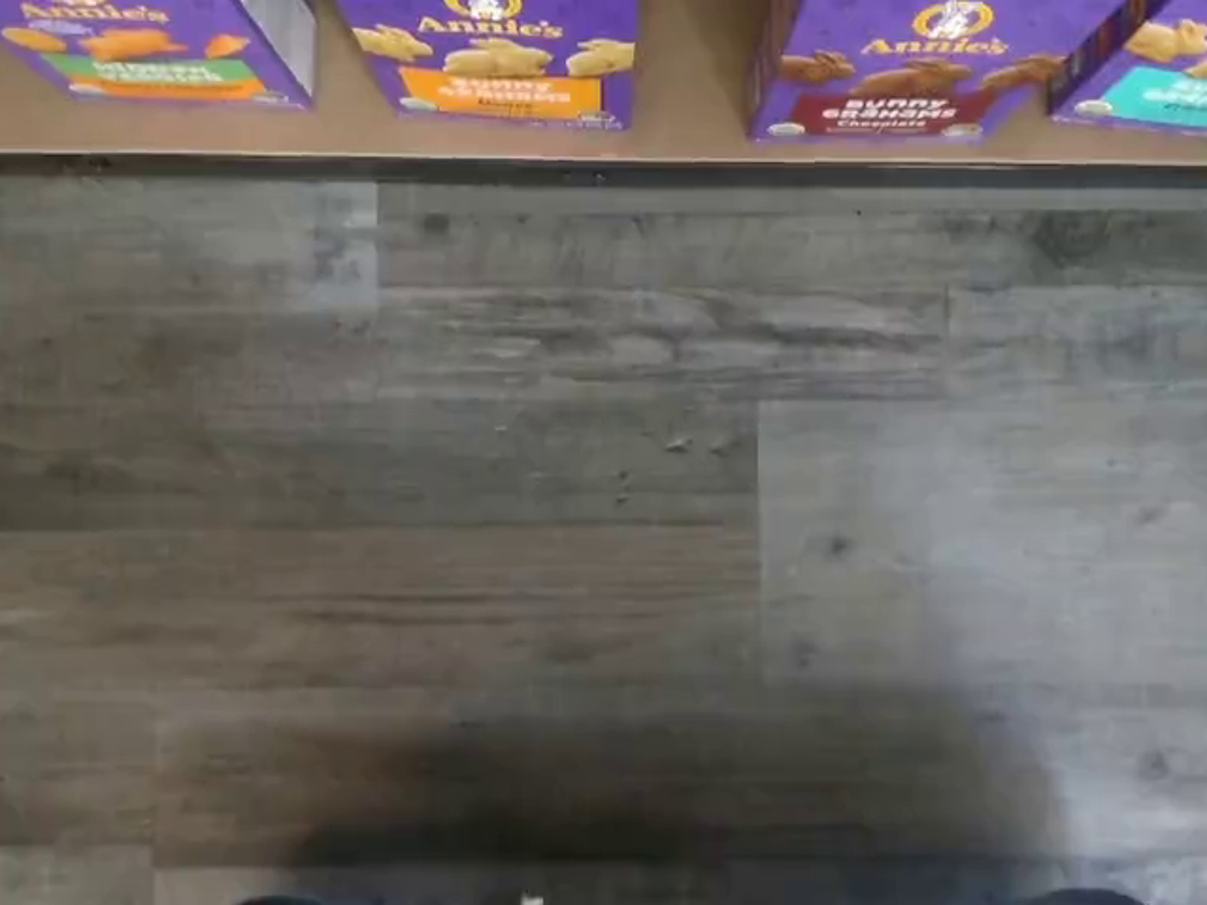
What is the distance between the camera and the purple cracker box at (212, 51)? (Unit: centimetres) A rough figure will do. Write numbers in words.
Fifty-eight centimetres
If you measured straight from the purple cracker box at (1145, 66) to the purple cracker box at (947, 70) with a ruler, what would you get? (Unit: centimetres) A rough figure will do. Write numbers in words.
Twelve centimetres
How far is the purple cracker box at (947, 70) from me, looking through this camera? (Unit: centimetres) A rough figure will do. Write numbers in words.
Fifty-six centimetres
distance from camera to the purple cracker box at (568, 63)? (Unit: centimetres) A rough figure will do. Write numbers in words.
Fifty-seven centimetres
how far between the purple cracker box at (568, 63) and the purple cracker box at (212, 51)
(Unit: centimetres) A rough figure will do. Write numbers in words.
Eighteen centimetres
